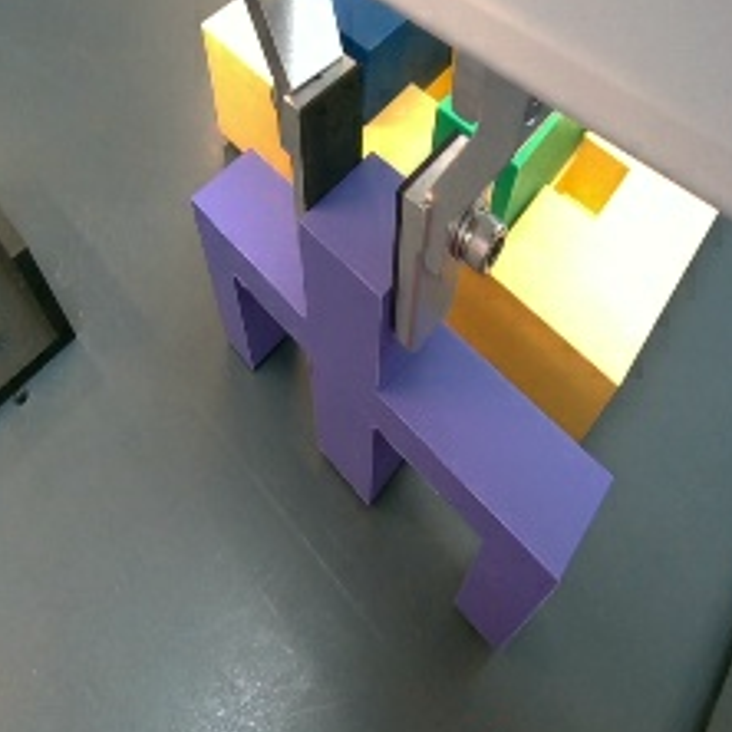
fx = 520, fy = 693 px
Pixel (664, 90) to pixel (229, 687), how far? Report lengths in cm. 18.8 cm.
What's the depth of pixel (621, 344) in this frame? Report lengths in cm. 18.9 cm.
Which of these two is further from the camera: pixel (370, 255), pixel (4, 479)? Pixel (4, 479).
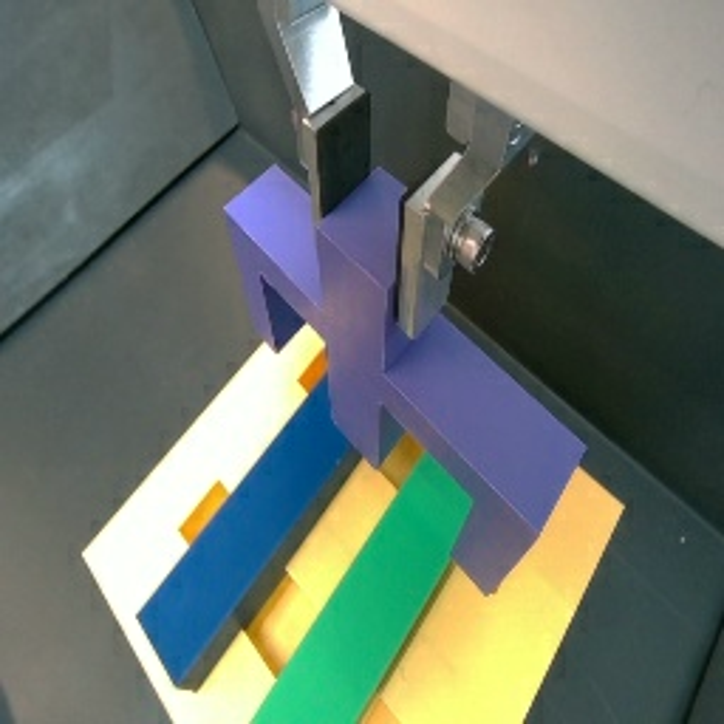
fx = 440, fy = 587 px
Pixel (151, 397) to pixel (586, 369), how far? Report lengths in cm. 34.3 cm.
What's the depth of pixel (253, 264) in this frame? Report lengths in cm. 20.9 cm.
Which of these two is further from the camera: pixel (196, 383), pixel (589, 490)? Pixel (196, 383).
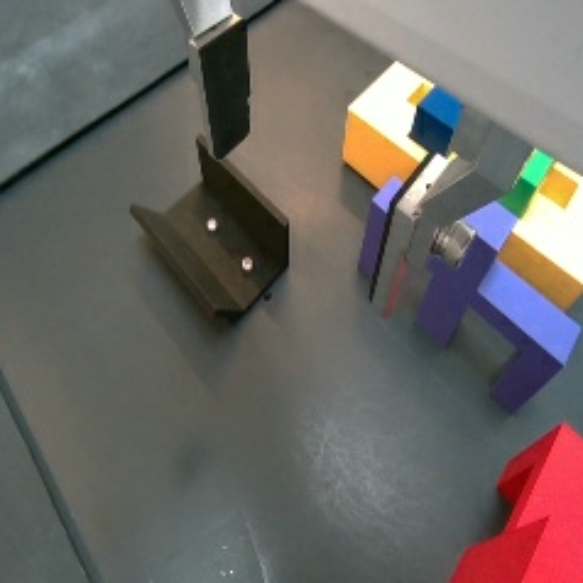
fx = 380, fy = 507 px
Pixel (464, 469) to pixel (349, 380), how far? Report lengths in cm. 9.7 cm.
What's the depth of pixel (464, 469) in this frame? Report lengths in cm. 28.8 cm.
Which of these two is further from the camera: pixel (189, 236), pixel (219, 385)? Pixel (189, 236).
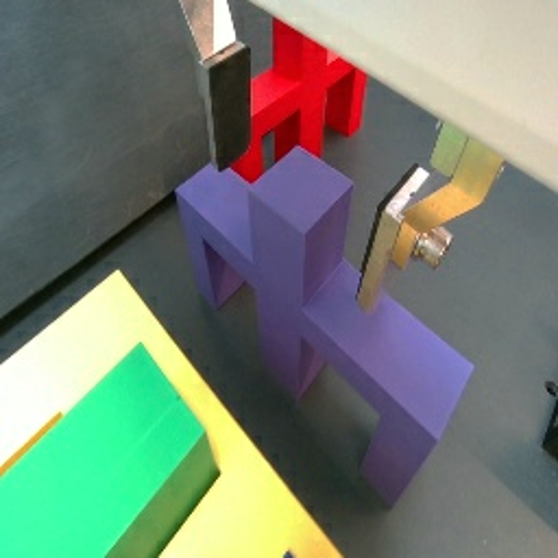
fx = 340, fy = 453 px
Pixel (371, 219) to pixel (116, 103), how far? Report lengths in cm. 20.9 cm.
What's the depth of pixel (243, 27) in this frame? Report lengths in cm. 32.2 cm.
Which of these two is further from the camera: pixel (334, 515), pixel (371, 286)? Pixel (334, 515).
